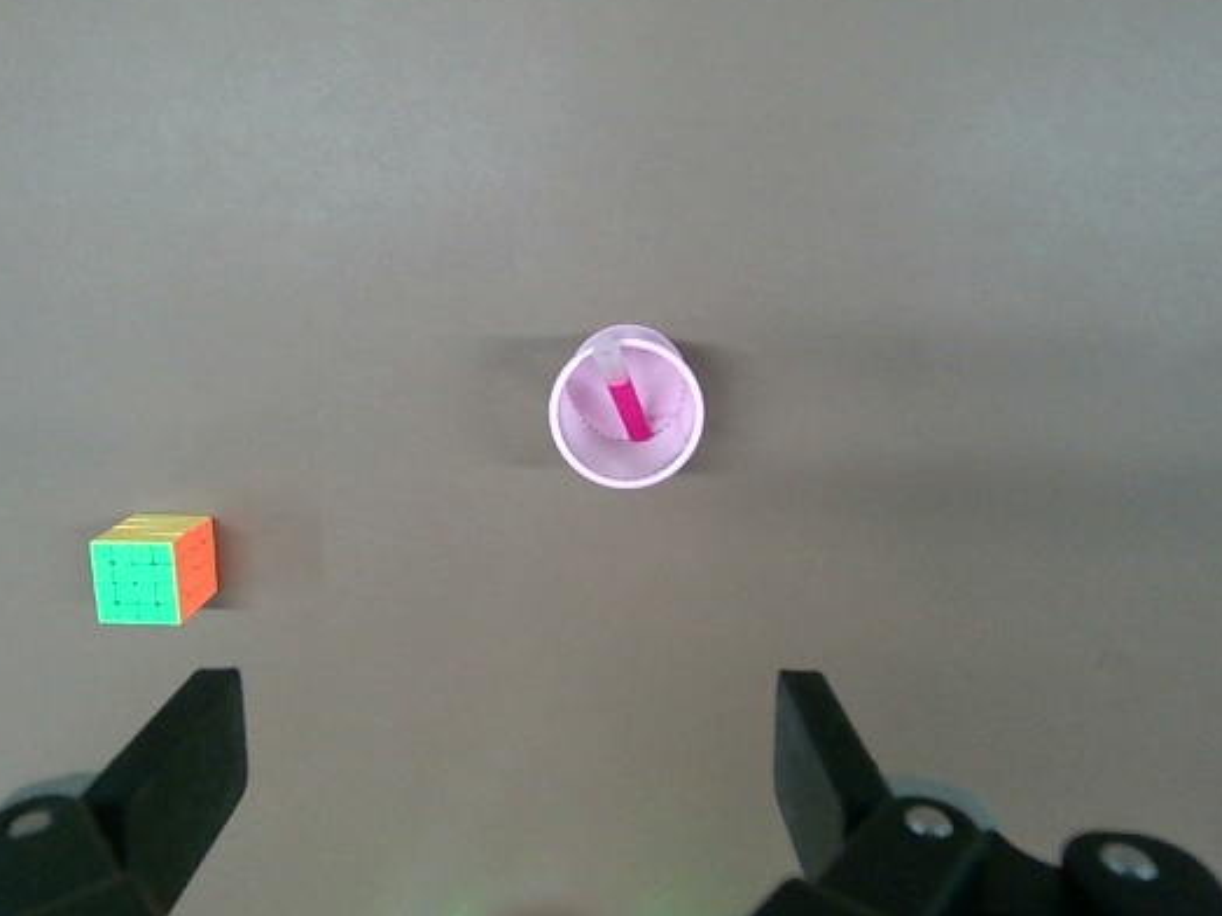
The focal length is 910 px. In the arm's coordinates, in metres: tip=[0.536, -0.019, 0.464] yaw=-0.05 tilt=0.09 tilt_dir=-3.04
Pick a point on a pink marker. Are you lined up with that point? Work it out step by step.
Pink marker: at (611, 354)
Spot straight below the gripper: (615, 408)
Gap right in the picture ~ 0.002 m
Gap up in the picture ~ 0.044 m
Picture right, in the arm's axes = (cos(yaw), sin(yaw)) = (cos(-0.05), sin(-0.05)) = (0.999, -0.050)
Picture up, in the arm's axes = (-sin(yaw), cos(yaw)) = (0.050, 0.999)
Move = gap right * picture right + gap up * picture up = 0.002 * (0.999, -0.050) + 0.044 * (0.050, 0.999) = (0.004, 0.044) m
Goal = tip + move = (0.536, -0.019) + (0.004, 0.044) = (0.540, 0.025) m
Length of the move = sqrt(0.004**2 + 0.044**2) = 0.044 m
Lined up (within 0.02 m)? 0.044 >= 0.02, so no
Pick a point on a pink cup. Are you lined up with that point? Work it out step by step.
Pink cup: at (594, 445)
Spot straight below the gripper: (615, 408)
Gap right in the picture ~ -0.012 m
Gap up in the picture ~ -0.020 m
Picture right, in the arm's axes = (cos(yaw), sin(yaw)) = (cos(-0.05), sin(-0.05)) = (0.999, -0.050)
Picture up, in the arm's axes = (-sin(yaw), cos(yaw)) = (0.050, 0.999)
Move = gap right * picture right + gap up * picture up = -0.012 * (0.999, -0.050) + (-0.020) * (0.050, 0.999) = (-0.013, -0.019) m
Goal = tip + move = (0.536, -0.019) + (-0.013, -0.019) = (0.523, -0.038) m
Length of the move = sqrt((-0.013)**2 + (-0.019)**2) = 0.023 m
Lined up (within 0.02 m)? 0.023 >= 0.02, so no
